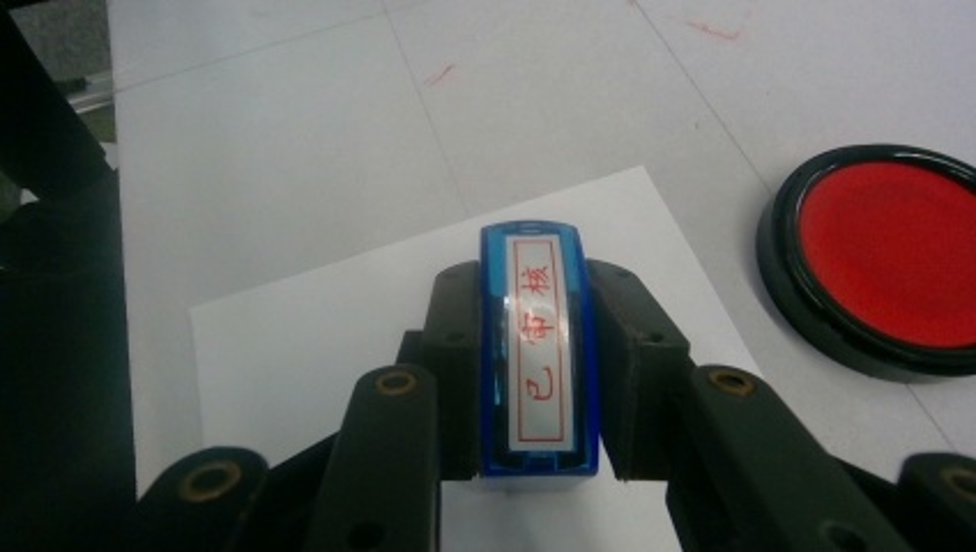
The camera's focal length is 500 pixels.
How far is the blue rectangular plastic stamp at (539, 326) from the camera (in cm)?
9.1
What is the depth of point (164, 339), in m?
0.147
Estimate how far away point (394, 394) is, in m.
0.068
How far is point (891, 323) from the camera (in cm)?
12.6
